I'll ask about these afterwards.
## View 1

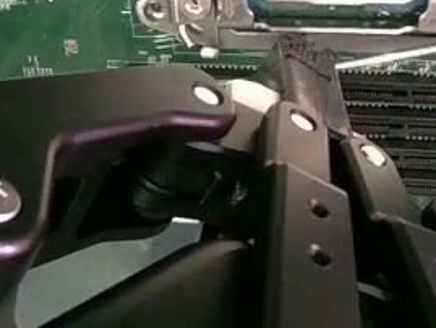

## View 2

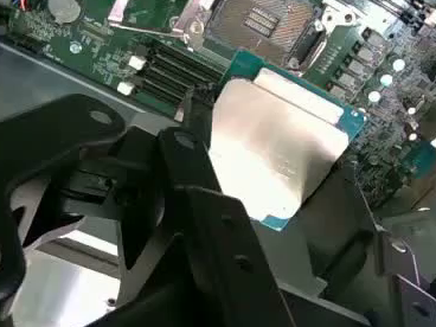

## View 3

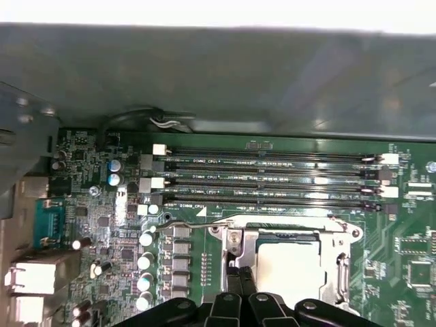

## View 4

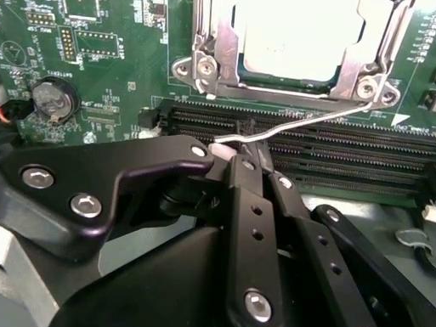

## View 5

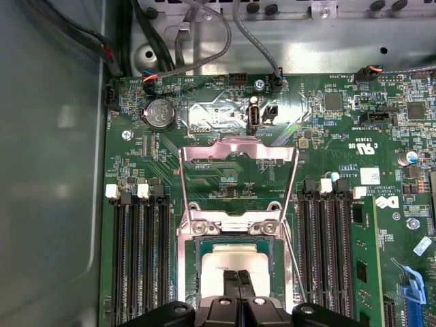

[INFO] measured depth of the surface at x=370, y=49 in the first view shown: 16.1 centimetres.
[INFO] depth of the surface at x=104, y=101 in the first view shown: 9.9 centimetres.
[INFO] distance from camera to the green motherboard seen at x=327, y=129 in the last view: 18.7 centimetres.
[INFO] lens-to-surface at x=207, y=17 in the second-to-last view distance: 13.4 centimetres.
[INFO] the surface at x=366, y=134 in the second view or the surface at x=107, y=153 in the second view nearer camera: The surface at x=107, y=153 in the second view.
